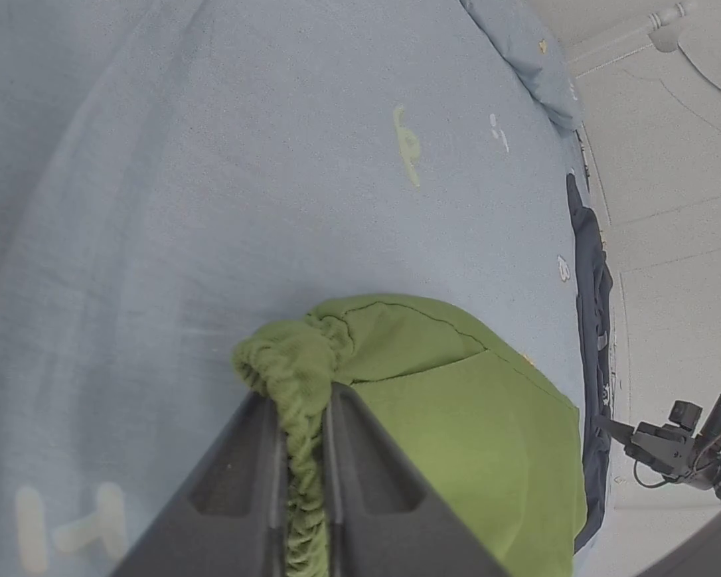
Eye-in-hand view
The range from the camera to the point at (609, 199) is 890 millimeters.
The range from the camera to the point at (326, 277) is 138 millimeters.
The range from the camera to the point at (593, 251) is 621 millimeters.
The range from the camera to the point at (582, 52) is 944 millimeters.
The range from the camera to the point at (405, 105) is 200 millimeters.
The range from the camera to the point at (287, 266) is 124 millimeters.
